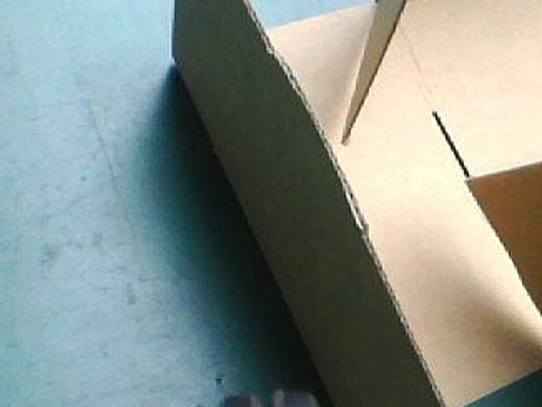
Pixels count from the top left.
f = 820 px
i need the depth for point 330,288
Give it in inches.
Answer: 10.8 in
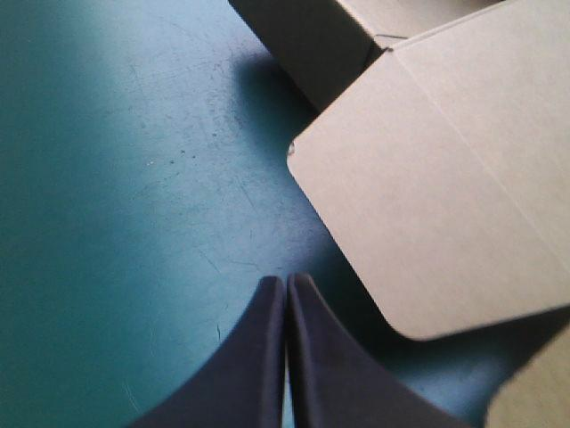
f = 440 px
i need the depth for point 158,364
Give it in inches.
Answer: 9.0 in
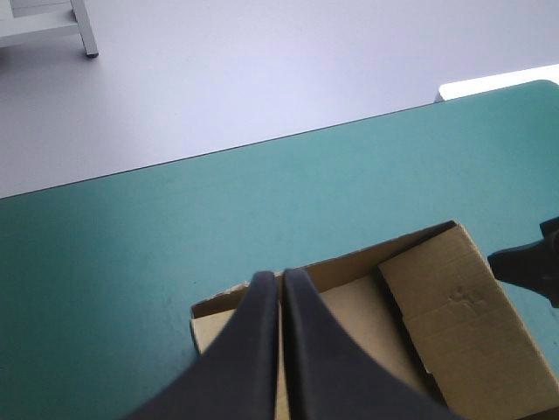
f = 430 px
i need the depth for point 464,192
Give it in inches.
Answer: 24.2 in
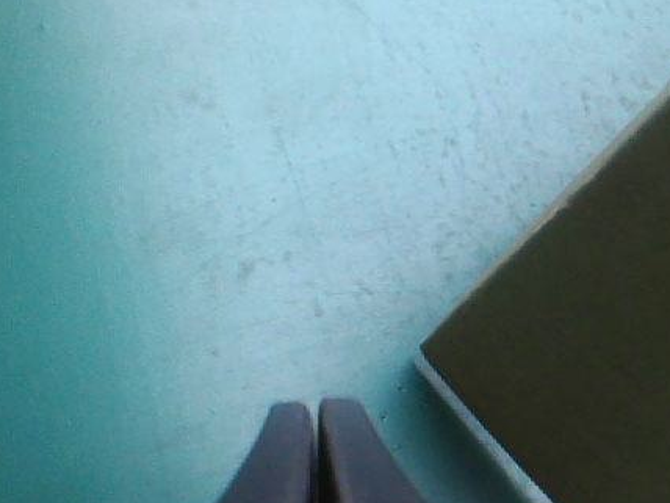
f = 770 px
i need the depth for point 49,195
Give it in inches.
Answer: 11.9 in
